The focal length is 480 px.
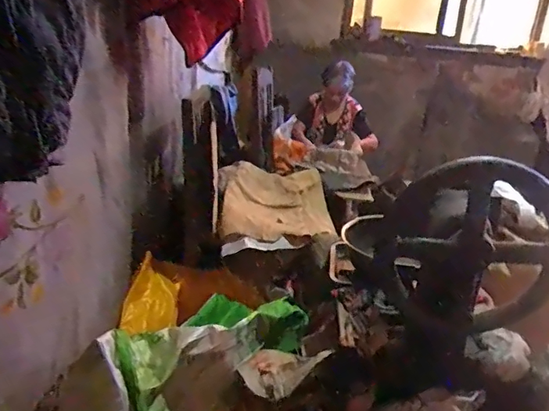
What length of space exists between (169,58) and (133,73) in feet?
1.906

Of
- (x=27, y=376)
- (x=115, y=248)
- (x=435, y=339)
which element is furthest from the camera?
(x=115, y=248)

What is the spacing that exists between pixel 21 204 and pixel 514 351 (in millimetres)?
998

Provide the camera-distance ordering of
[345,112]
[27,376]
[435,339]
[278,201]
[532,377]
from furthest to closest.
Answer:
[345,112] → [278,201] → [435,339] → [532,377] → [27,376]

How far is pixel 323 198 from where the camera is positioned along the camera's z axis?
1899 millimetres

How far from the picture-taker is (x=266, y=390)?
1.065m

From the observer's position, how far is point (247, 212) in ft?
5.215

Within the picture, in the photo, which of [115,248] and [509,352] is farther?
[115,248]

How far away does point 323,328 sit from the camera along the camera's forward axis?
1256 mm

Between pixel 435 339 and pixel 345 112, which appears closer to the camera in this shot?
pixel 435 339

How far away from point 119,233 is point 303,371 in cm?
73.2

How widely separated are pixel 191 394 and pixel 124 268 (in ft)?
1.768

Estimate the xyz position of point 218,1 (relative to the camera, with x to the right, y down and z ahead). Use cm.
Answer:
(-13.8, -50.3, 117.5)

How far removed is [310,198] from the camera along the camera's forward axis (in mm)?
1897

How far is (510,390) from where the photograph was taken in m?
0.992

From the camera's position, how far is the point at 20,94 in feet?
1.558

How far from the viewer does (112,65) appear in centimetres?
115.2

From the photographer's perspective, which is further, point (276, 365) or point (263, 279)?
point (263, 279)

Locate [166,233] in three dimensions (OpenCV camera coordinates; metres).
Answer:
(-0.350, 0.090, 1.553)

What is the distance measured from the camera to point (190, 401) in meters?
1.087

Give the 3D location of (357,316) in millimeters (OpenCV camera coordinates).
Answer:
(201, 269, 1154)

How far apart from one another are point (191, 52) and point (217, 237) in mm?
580

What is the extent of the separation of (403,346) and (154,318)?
0.747m
